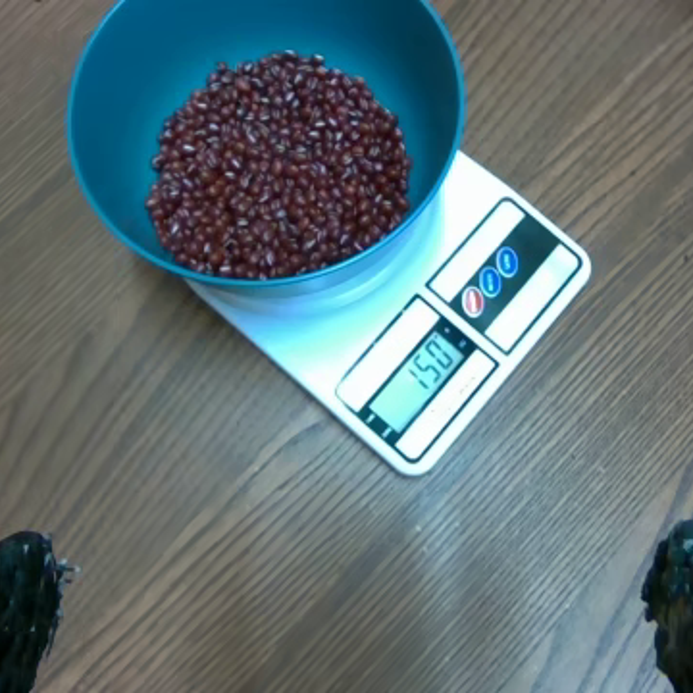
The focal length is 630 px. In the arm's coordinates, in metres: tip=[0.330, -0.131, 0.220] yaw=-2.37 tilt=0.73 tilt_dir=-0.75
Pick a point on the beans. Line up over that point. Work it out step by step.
Beans: at (280, 158)
Where the gripper would land: (378, 538)
Gap right in the image ≈ -0.048 m
Gap up in the image ≈ 0.180 m
Image right, in the arm's axes = (cos(yaw), sin(yaw)) = (cos(-2.37), sin(-2.37)) = (-0.717, -0.697)
Image up, in the arm's axes = (-sin(yaw), cos(yaw)) = (0.697, -0.717)
Move = gap right × image right + gap up × image up = -0.048 × (-0.717, -0.697) + 0.180 × (0.697, -0.717) = (0.160, -0.096) m
Target = tip + move = (0.330, -0.131) + (0.160, -0.096) = (0.490, -0.227) m
Distance to move = √(0.160² + (-0.096)²) = 0.187 m
Lined up to begin with (within 0.02 m)? 0.187 ≥ 0.02, so no
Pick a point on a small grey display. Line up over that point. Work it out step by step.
Small grey display: at (422, 366)
Where the gripper would land: (378, 538)
Gap right in the image ≈ 0.022 m
Gap up in the image ≈ 0.083 m
Image right, in the arm's axes = (cos(yaw), sin(yaw)) = (cos(-2.37), sin(-2.37)) = (-0.717, -0.697)
Image up, in the arm's axes = (-sin(yaw), cos(yaw)) = (0.697, -0.717)
Move = gap right × image right + gap up × image up = 0.022 × (-0.717, -0.697) + 0.083 × (0.697, -0.717) = (0.042, -0.075) m
Target = tip + move = (0.330, -0.131) + (0.042, -0.075) = (0.372, -0.206) m
Distance to move = √(0.042² + (-0.075)²) = 0.086 m
Lined up to begin with (within 0.02 m)? 0.086 ≥ 0.02, so no
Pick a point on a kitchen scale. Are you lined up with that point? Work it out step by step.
Kitchen scale: at (524, 253)
Where the gripper would land: (378, 538)
Gap right in the image ≈ 0.077 m
Gap up in the image ≈ 0.144 m
Image right, in the arm's axes = (cos(yaw), sin(yaw)) = (cos(-2.37), sin(-2.37)) = (-0.717, -0.697)
Image up, in the arm's axes = (-sin(yaw), cos(yaw)) = (0.697, -0.717)
Move = gap right × image right + gap up × image up = 0.077 × (-0.717, -0.697) + 0.144 × (0.697, -0.717) = (0.045, -0.157) m
Target = tip + move = (0.330, -0.131) + (0.045, -0.157) = (0.375, -0.288) m
Distance to move = √(0.045² + (-0.157)²) = 0.163 m
Lined up (within 0.02 m)? 0.163 ≥ 0.02, so no
